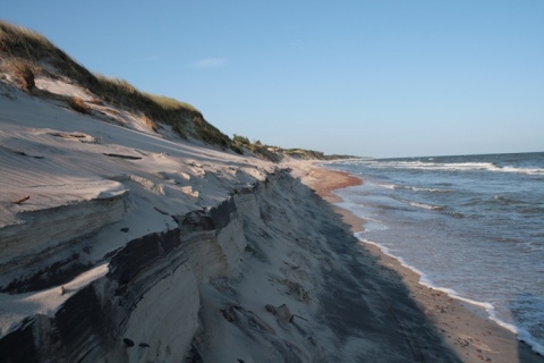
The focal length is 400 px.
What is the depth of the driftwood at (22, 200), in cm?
207.5
